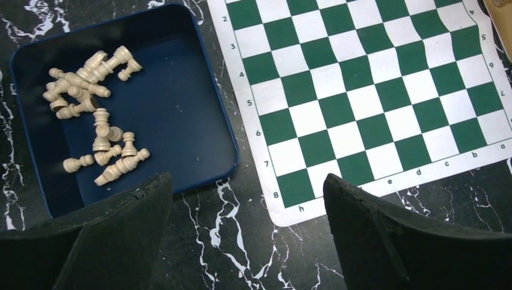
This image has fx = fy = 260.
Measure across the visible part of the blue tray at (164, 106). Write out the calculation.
Physical size ~ 19.4 cm
Edges: (28, 139), (216, 85)
Size in the image = sqrt((216 - 28)**2 + (139 - 85)**2) = 196 px
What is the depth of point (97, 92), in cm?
29.2
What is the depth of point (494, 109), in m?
0.319
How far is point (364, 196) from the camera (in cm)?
10.6
